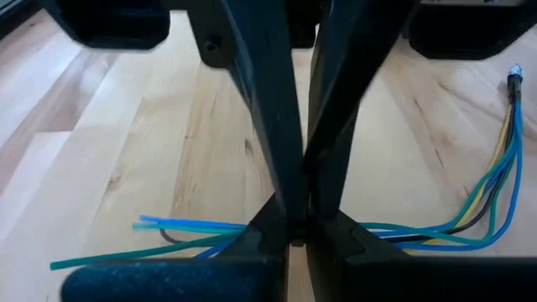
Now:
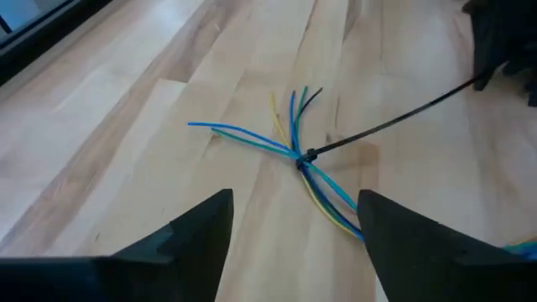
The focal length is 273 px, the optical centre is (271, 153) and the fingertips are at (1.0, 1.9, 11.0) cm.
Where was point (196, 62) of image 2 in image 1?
[82, 107]
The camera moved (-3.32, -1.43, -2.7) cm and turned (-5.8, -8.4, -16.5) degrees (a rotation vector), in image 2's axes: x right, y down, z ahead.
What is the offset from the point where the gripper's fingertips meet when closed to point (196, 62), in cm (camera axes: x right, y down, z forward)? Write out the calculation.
In image 1: (82, 107)
Lens distortion: small
With the camera's turn undone = (82, 107) rotated by (5.8, 8.4, 16.5) degrees = (154, 39)
Disparity in x = 154 - 196 = -42 px
Pixels from centre = 154 - 271 = -117 px
Depth = (focal length * move right - pixels from centre * move ahead) / disparity = (273 * (-3.32) - (-117) * (-2.7)) / (-42) = (-906.36 - 315.9) / (-42) = -1222.26 / (-42) = 29.1 cm
Right of the camera = (x - centre x) * depth / focal length = (196 - 271) * 29.1 / 273 = -8.0 cm
Down from the camera = (y - centre y) * depth / focal length = (62 - 153) * 29.1 / 273 = -9.7 cm
Offset = (right, down, depth) - fingertips = (-8.0, -9.7, 29.1) - (1.0, 1.9, 11.0) = (-9.0, -11.6, 18.1) cm
Between the fingers? no
